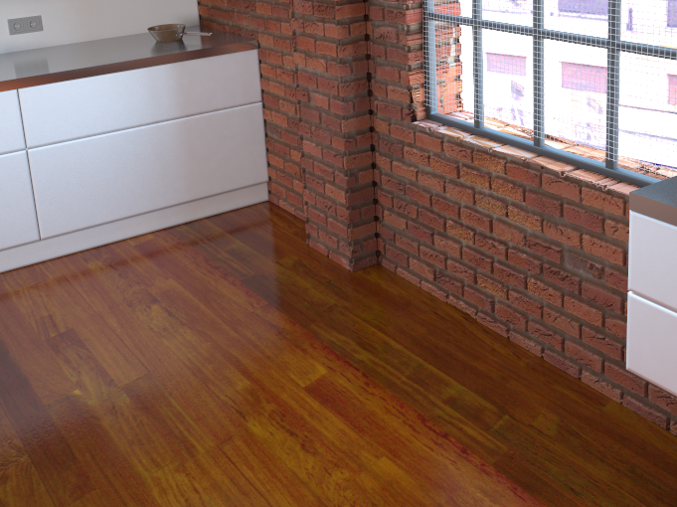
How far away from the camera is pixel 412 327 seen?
3.35 metres

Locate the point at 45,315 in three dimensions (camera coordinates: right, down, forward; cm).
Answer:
(-117, 24, 363)

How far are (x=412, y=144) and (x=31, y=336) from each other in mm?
1635

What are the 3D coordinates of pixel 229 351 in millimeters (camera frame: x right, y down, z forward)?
(-393, 344, 3277)

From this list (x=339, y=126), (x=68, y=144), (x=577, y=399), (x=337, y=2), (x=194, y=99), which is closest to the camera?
(x=577, y=399)

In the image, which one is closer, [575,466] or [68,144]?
[575,466]

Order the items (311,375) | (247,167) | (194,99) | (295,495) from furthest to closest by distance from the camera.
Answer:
(247,167) > (194,99) > (311,375) > (295,495)

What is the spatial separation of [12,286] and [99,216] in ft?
1.66

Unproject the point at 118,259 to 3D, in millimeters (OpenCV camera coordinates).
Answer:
(-1001, 23, 4078)

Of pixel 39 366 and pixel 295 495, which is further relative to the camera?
pixel 39 366

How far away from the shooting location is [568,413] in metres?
2.81

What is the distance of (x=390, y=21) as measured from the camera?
10.8 ft

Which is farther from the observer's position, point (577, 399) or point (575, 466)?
point (577, 399)

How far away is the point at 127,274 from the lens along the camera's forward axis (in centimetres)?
393

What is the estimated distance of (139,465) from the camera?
107 inches

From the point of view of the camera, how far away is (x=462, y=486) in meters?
2.54

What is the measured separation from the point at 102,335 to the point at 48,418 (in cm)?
52

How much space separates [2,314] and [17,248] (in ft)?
1.52

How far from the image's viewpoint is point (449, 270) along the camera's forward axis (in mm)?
3418

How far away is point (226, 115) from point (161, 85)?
0.38m

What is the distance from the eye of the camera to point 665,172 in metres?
2.69

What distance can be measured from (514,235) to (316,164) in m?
1.11

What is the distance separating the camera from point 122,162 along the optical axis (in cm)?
414
